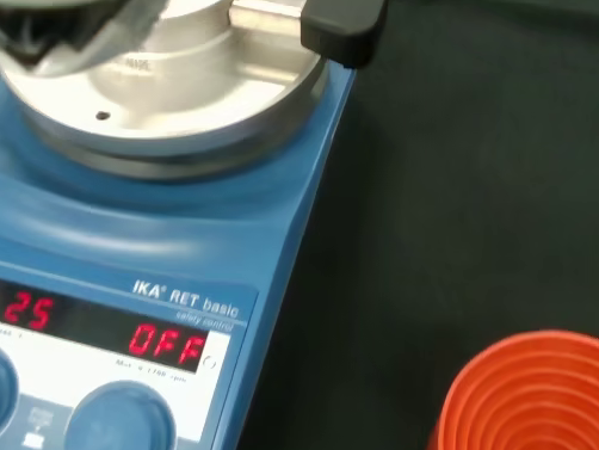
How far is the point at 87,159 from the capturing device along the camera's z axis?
30.3 cm

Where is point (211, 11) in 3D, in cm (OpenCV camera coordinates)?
(-3.4, -8.4, 28.6)

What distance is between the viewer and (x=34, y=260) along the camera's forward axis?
29.3cm

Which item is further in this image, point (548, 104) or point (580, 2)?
point (580, 2)

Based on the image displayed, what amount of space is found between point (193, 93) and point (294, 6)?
53 mm

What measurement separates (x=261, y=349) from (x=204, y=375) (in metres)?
0.027

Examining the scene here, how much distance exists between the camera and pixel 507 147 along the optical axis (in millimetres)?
394

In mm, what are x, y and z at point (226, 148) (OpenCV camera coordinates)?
(-30, -31, 296)

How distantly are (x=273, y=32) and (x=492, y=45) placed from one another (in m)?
0.195

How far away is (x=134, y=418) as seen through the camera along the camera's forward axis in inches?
10.36

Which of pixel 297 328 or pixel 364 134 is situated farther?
pixel 364 134

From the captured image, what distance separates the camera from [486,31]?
0.448 metres

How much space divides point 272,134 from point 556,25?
23.8 centimetres

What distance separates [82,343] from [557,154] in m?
0.259

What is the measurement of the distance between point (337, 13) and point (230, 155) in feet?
0.233

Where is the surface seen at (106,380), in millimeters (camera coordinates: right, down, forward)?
(-72, 58, 276)

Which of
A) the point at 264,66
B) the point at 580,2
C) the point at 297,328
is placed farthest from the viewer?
the point at 580,2

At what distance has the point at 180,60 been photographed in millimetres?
292

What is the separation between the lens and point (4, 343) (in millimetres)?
285

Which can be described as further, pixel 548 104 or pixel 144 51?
pixel 548 104

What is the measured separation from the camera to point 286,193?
30.3 cm

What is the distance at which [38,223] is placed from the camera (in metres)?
0.297

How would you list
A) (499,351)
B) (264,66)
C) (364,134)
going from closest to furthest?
(499,351), (264,66), (364,134)
